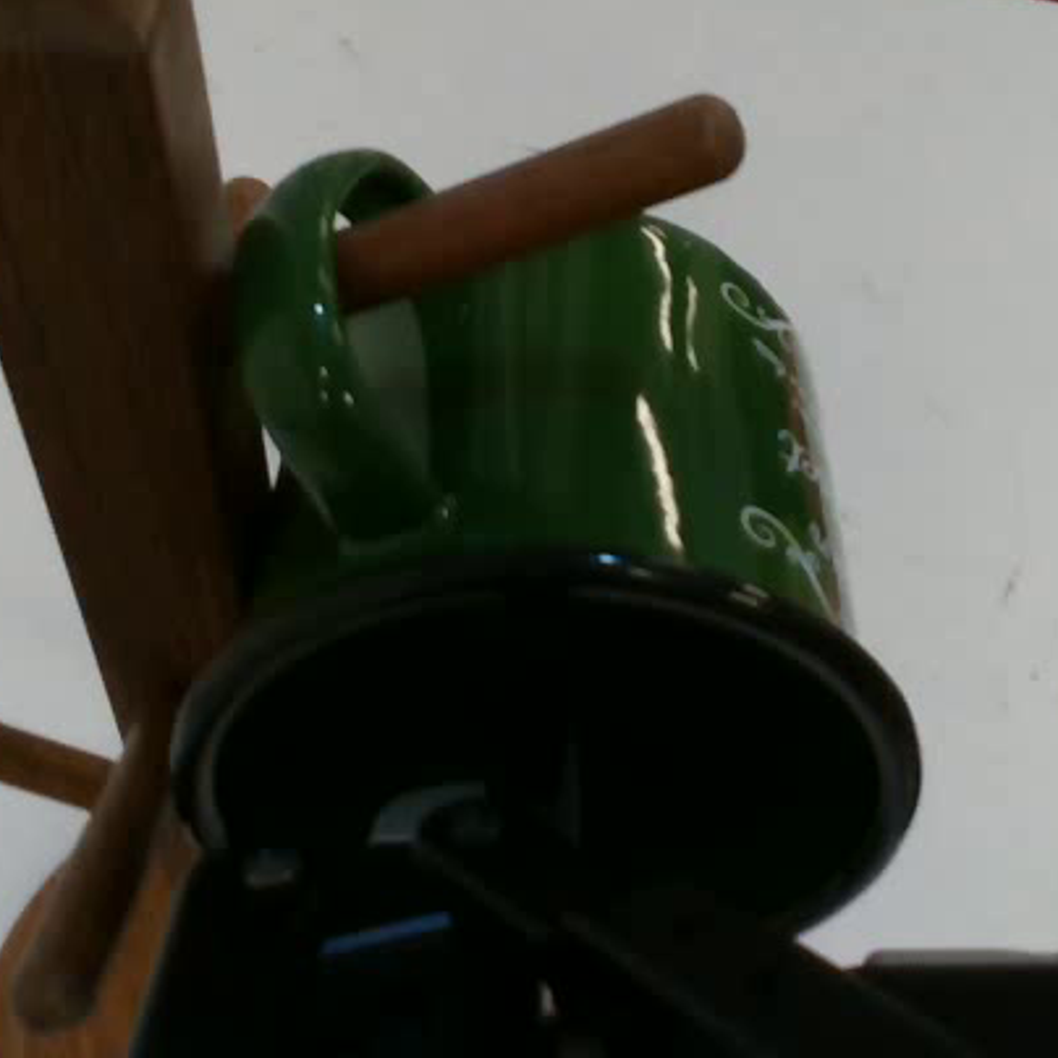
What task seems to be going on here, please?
Handling a mug on a rack
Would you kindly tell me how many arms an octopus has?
An octopus has eight arms.
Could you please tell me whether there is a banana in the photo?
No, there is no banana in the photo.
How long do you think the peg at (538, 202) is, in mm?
45
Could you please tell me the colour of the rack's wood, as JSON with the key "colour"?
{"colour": "brown"}
